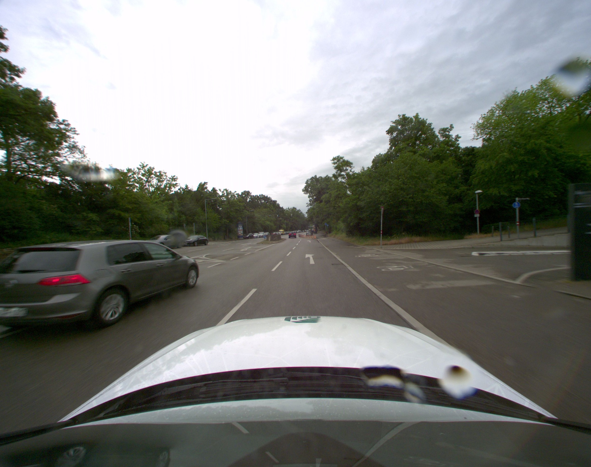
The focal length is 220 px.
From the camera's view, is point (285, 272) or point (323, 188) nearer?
point (285, 272)

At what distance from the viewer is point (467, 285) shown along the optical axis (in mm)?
5437

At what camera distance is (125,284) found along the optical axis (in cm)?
406

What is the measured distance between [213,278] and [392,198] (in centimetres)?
1700

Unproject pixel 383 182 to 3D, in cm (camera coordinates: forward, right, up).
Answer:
(2199, 830, 491)

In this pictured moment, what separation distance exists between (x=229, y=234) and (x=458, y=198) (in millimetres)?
49901

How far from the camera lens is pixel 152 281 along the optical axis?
4.78m

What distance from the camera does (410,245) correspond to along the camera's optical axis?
57.7 ft

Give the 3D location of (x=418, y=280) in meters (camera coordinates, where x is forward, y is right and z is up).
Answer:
(6.27, 3.38, -1.35)

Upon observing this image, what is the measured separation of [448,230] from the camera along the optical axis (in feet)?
79.5

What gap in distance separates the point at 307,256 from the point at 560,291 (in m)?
11.0

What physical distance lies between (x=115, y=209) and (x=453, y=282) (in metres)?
31.5

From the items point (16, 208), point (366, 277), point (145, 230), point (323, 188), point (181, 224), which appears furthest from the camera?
point (323, 188)

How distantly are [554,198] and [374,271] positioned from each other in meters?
27.5

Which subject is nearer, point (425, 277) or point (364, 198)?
point (425, 277)

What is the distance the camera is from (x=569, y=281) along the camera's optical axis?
483cm

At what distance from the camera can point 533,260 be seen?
8.66 meters

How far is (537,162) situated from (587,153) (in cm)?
459

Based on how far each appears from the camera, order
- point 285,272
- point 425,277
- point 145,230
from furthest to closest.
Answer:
point 145,230 > point 285,272 > point 425,277

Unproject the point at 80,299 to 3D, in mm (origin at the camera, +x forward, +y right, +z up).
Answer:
(3257, -3224, -977)

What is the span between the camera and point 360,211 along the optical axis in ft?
81.2

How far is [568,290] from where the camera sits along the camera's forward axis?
14.3ft

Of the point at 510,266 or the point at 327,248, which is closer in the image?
the point at 510,266
